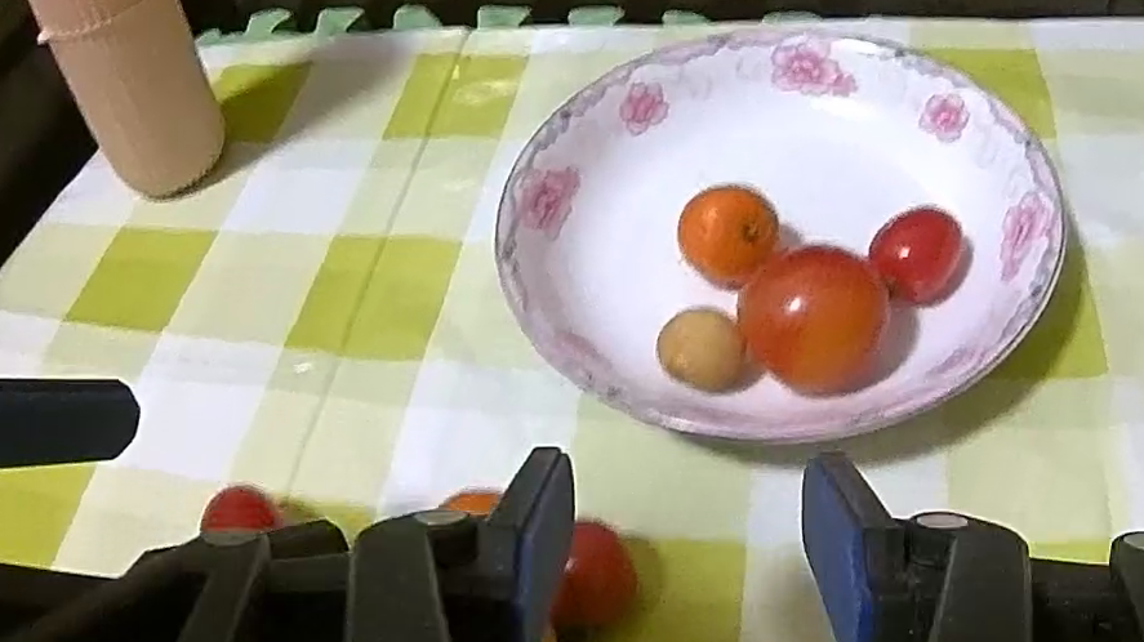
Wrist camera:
<question>Along the image's horizontal, which way should someone push the small oval red tomato at (916, 248) to move it toward the pale tan round fruit at (700, 347), right or left?</question>
<answer>left</answer>
<question>If I exchange the positions of the pale tan round fruit at (700, 347) and the small oval red tomato at (916, 248), which way does the small oval red tomato at (916, 248) travel in this photo, left or right?</question>
<answer>left</answer>
<question>Reading the photo left to right like a line of English text, do you come to the larger round red tomato at (815, 307) after or before the photo's centre?</question>
<answer>after</answer>
<question>A graduated filter darkens the photo progressively toward its top edge. Which of the small oval red tomato at (916, 248) or the pale tan round fruit at (700, 347) gets darkened more?</question>
<answer>the small oval red tomato</answer>
